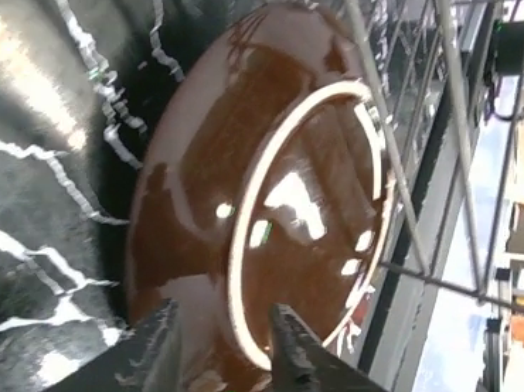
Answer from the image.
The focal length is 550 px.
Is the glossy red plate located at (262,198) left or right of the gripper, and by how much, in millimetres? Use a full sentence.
Measured left/right from the fingertips, the glossy red plate located at (262,198) sits 10 mm right.

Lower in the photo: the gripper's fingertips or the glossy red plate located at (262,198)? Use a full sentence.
The gripper's fingertips are lower in the photo.

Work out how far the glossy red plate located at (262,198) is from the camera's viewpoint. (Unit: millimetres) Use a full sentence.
The camera is separated from the glossy red plate located at (262,198) by 161 mm.

